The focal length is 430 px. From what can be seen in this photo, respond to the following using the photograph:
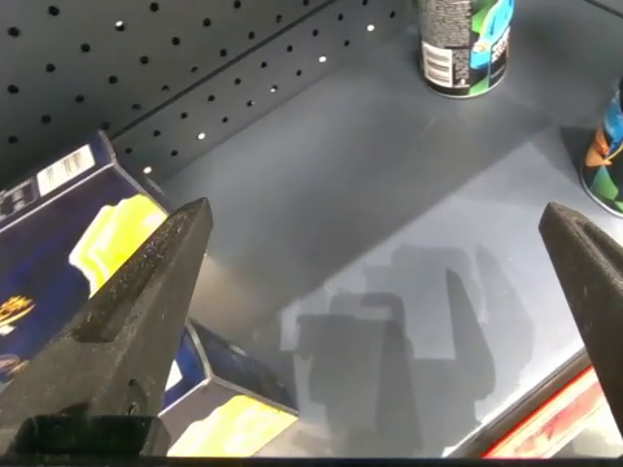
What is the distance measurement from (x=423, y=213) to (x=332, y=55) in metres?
0.159

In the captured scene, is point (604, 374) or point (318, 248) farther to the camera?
point (318, 248)

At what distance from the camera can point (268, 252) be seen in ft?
0.970

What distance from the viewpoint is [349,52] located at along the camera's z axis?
35.1cm

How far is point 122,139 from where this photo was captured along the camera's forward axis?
32.1 cm

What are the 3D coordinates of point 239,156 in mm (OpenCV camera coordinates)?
(-58, -63, 350)

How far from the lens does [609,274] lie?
0.295 feet

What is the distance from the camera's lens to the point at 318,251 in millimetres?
286

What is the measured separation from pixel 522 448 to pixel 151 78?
317mm

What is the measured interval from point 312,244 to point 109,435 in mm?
227

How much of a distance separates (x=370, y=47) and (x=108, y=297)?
33.1 cm

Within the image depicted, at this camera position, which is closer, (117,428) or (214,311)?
(117,428)

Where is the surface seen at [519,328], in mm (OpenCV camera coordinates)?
(115, 53, 225)

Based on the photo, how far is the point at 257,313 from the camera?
273 millimetres

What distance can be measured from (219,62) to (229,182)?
0.285ft

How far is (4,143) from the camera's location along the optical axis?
28.7cm

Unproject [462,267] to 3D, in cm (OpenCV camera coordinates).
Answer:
(9.2, 2.1, 25.2)

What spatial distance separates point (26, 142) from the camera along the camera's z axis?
11.52 inches

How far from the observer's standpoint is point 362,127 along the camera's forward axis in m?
0.332

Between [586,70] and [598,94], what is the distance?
0.025 metres
